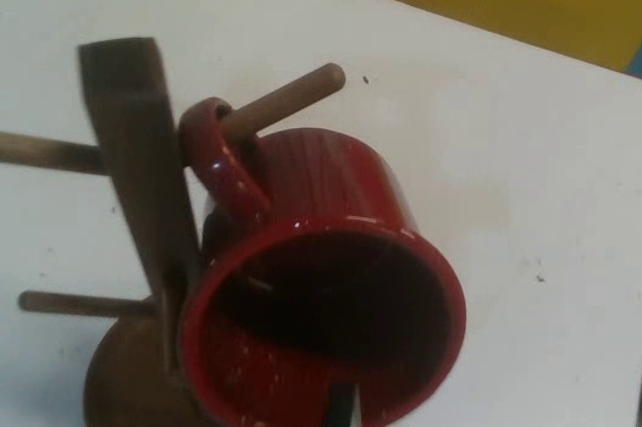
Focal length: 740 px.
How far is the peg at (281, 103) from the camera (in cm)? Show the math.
Physical span ≈ 4.5 cm
Endpoints: (224, 132), (343, 73)
Apparent span = √((343 - 224)² + (132 - 73)²) = 133 px
Distance = focal length · physical span / apparent span = 740 · 4.5 / 133 = 25.0 cm
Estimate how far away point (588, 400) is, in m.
0.530
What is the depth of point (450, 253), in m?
0.572
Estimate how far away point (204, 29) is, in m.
0.635
